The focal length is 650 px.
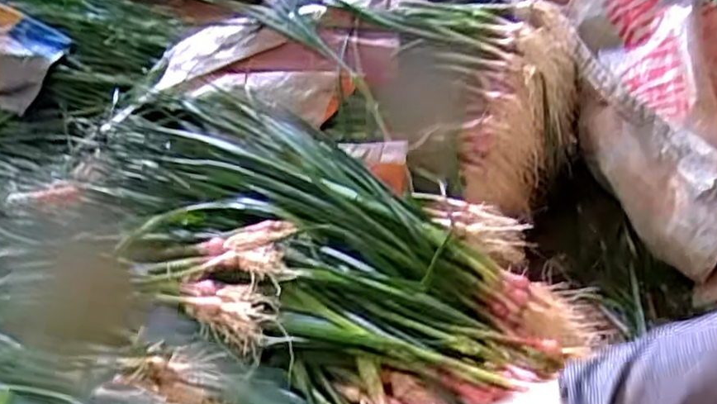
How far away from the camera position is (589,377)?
330 mm

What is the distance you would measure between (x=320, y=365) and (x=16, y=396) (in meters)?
0.259

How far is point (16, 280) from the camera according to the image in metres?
0.661

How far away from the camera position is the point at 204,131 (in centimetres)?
75.5

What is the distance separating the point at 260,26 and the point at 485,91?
1.031 ft

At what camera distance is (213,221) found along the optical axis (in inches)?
25.52

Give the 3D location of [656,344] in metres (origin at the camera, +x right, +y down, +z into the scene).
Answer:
(0.146, 0.070, 0.322)

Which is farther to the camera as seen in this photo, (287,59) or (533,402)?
(287,59)

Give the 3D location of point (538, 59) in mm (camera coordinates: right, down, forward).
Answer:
(208, -165, 753)

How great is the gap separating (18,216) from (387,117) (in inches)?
18.42

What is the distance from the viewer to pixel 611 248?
816 millimetres

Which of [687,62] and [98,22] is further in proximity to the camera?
[98,22]

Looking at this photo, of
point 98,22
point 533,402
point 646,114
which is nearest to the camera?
point 533,402

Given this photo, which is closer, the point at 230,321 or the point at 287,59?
the point at 230,321

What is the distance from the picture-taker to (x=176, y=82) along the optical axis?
0.825m

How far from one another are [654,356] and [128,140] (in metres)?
0.647

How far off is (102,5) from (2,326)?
742 mm

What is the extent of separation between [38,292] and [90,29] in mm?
627

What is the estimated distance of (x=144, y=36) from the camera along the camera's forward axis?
1.123 metres

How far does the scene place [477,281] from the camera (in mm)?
620

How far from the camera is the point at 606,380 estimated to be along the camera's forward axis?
32.3cm

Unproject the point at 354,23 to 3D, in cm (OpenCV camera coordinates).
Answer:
(-0.5, -22.9, 83.4)

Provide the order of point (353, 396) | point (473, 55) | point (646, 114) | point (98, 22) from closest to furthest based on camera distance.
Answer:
point (353, 396) → point (646, 114) → point (473, 55) → point (98, 22)
